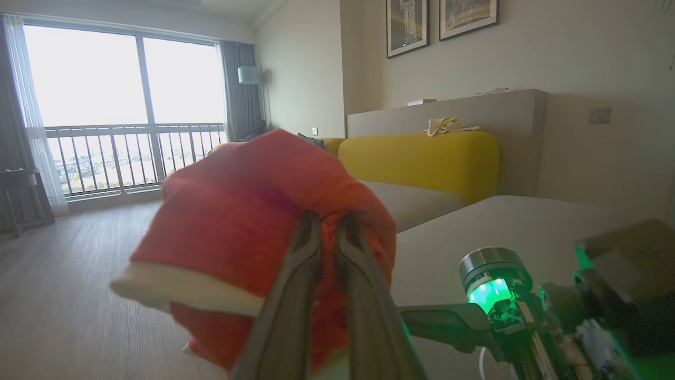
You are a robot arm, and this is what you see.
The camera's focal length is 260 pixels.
**Along the viewing direction, how far away is pixel [355, 77]? (Unit: metres) Return JSON.**
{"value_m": 2.51}

**Pixel [504, 115] is how far from pixel [209, 126]? (Unit: metres) Return JSON.**
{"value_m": 3.43}

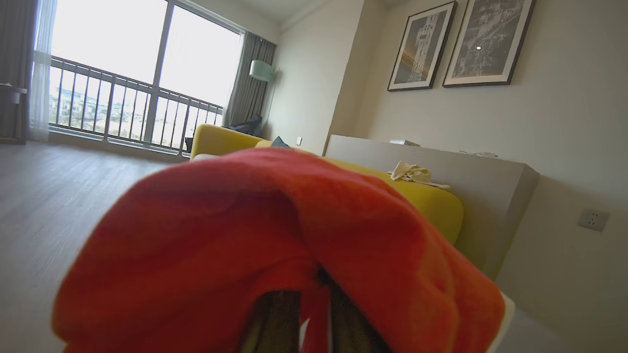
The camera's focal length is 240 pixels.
**Along the viewing direction, how far away is the yellow sofa at [422, 201]? (Unit: metres) Return JSON.**
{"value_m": 1.02}

**Pixel [45, 114] is how far from the yellow sofa at [422, 201]? (Unit: metres) Return JSON.**
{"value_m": 3.66}

